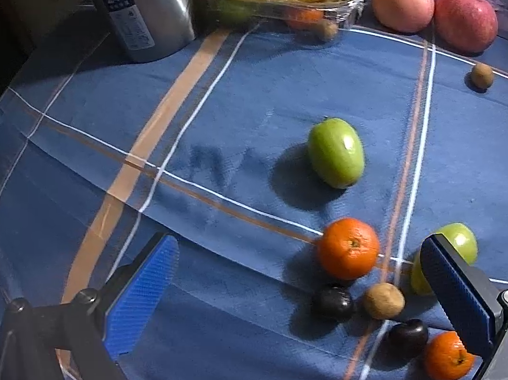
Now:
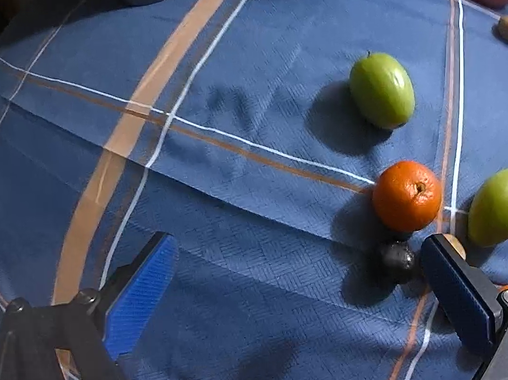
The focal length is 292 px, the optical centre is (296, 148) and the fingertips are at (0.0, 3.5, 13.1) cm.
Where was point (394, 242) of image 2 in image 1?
[333, 287]
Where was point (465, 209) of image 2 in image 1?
[411, 260]
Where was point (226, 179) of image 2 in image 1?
[201, 226]
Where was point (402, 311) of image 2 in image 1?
[343, 346]
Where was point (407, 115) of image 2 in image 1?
[354, 176]
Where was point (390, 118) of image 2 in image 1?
[339, 179]
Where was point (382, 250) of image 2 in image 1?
[322, 294]
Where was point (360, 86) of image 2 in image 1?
[313, 150]
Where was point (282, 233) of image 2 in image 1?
[243, 273]
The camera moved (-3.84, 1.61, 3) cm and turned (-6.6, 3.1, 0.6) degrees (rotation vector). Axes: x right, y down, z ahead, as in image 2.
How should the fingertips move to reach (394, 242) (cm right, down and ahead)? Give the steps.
In image 1: (333, 287)
Lens distortion: large, but it mostly cancels out here
With the camera's turn undone = (333, 287) rotated by (6.6, -3.1, -0.6) degrees = (317, 247)
Disparity in x = 317 − 394 = -77 px
Pixels from centre = 317 − 296 = 21 px
Depth = (focal length × move right − pixels from centre × move ahead) / disparity = (292 × (-3.84) − 21 × 3) / (-77) = (-1121.28 − 63) / (-77) = -1184.28 / (-77) = 15.4 cm
Right of the camera ≈ 5.6 cm
Down from the camera ≈ 5.3 cm
From the fingertips = (right, down, depth) − fingertips = (5.6, 5.3, 15.4) − (0.0, 3.5, 13.1) = (5.6, 1.8, 2.3) cm
Would the fingertips close on that exact spot? no
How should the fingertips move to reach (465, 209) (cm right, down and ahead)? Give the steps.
In image 1: (411, 260)
Lens distortion: too large to triangulate
Depth ≈ 16.4 cm
Right of the camera ≈ 11.0 cm
Down from the camera ≈ 4.0 cm
From the fingertips = (right, down, depth) − fingertips = (11.0, 4.0, 16.4) − (0.0, 3.5, 13.1) = (11.0, 0.5, 3.3) cm
Would the fingertips close on that exact spot? no
